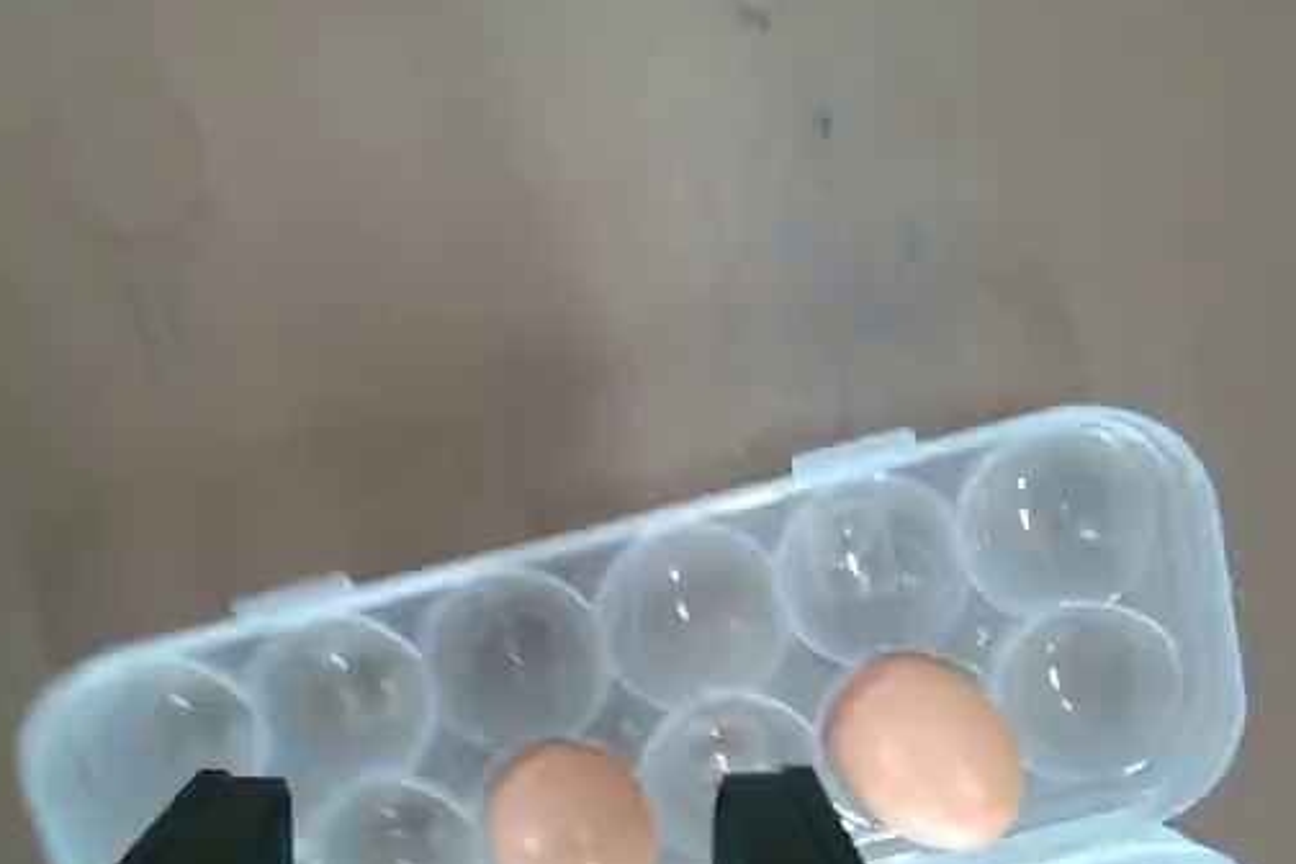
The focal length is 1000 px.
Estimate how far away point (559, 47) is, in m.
0.260
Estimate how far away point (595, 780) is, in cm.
25.5
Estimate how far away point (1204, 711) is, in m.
0.250
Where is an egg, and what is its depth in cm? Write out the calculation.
Position in the image: (916, 739)
Opposite edges: (862, 803), (992, 706)
Size in the image = sqrt((992 - 862)**2 + (803 - 706)**2) = 162 px
Actual size ~ 4.0 cm
Depth = focal length * actual size / size in the image = 1000 * 4.0 / 162 = 24.7 cm
